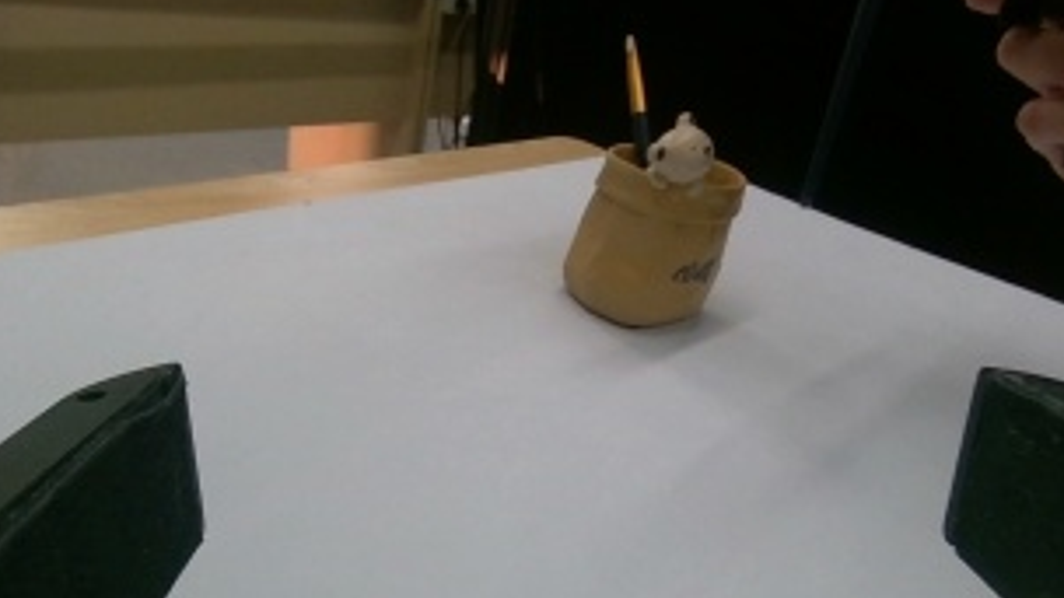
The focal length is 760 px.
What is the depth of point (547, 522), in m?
0.259
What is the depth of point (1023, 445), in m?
0.083
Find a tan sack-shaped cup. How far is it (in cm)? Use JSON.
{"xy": [656, 229], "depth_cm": 36.8}
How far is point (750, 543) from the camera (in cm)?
26.9
